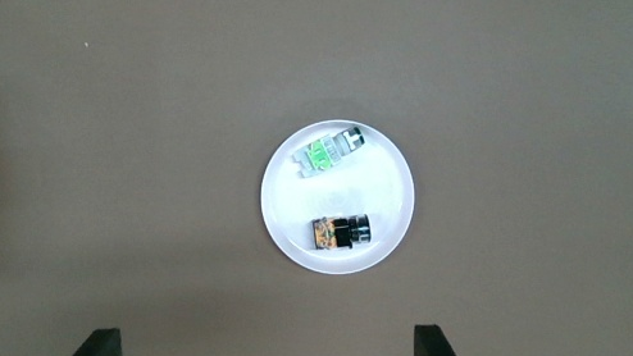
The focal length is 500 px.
Would you mind estimating how wide the white plate near x=372, y=185 is (cm)? Round it. Say it as you would aloud.
Answer: Eighteen centimetres.
